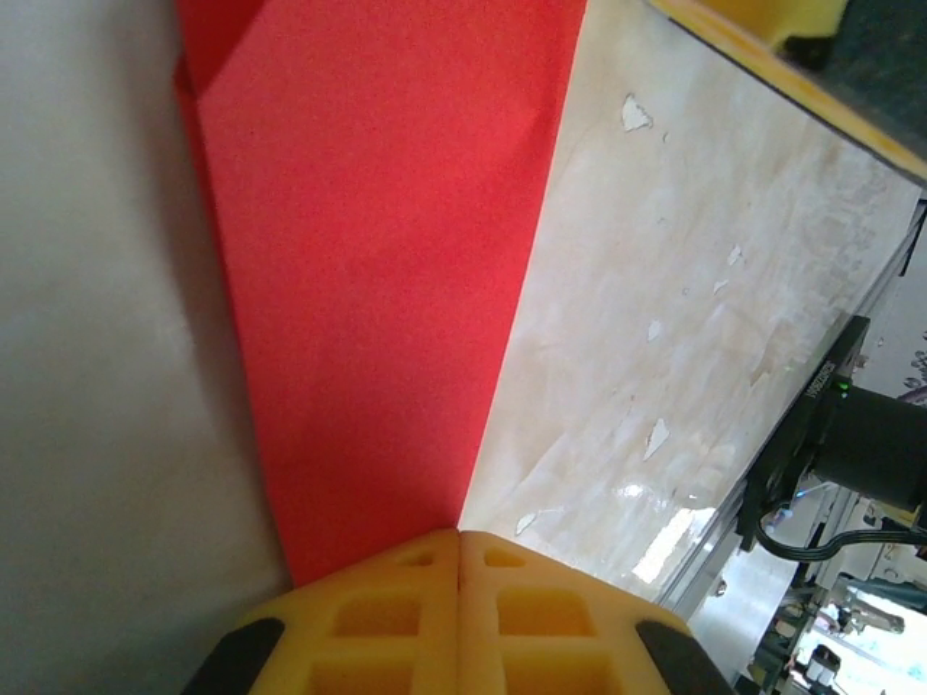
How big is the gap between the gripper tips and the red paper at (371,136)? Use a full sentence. The red paper at (371,136) is located 6.8 cm from the end effector's fingertips.
